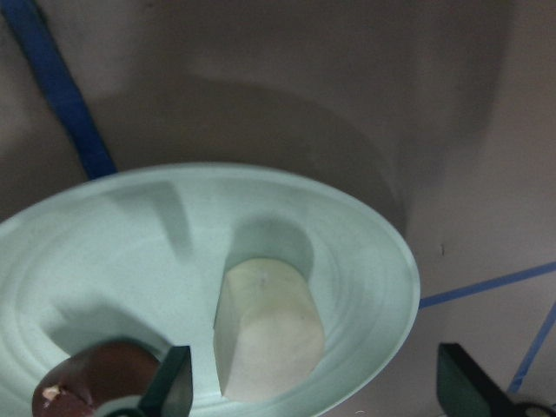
The left/right displacement of the plate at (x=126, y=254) relative to the tool tip is 7 cm to the left.
Seen from the camera, the plate lies at a depth of 16 cm.
